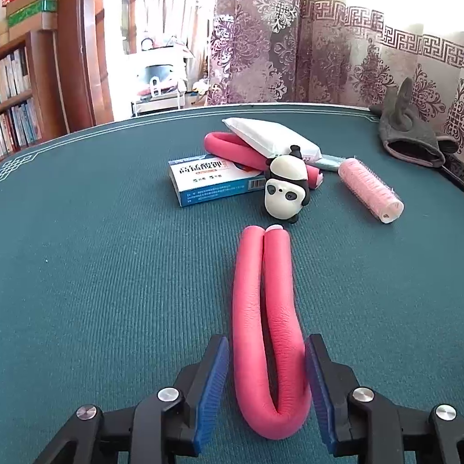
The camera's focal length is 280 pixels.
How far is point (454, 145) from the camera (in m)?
0.312
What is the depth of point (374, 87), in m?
0.458
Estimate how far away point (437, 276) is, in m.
0.185
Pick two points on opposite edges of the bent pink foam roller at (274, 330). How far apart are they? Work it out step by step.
True span: about 3.2 cm
Edges: (232, 336), (299, 328)
Apparent span = sqrt((299 - 232)^2 + (336 - 328)^2) = 67 px
